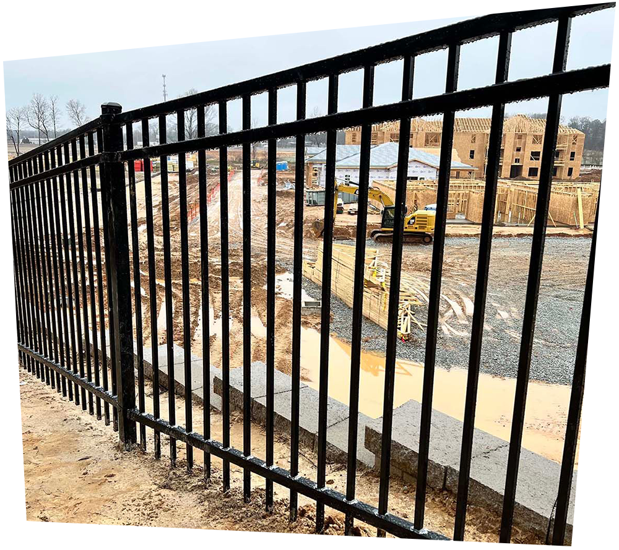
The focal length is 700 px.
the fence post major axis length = 1.28 meters
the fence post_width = 0.06 meters
